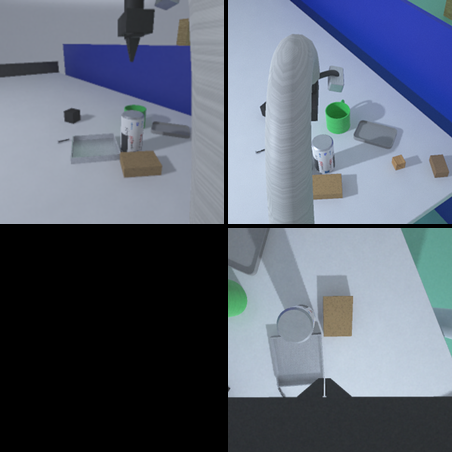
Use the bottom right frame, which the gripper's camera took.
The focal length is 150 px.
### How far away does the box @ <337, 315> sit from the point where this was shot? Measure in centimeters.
35.8

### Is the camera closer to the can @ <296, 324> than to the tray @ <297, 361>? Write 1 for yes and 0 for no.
1

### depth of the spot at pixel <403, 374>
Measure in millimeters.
459

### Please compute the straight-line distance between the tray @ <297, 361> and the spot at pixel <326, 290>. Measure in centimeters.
19.9

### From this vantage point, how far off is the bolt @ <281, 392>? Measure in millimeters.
416

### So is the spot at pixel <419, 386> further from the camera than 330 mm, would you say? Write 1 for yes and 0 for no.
1

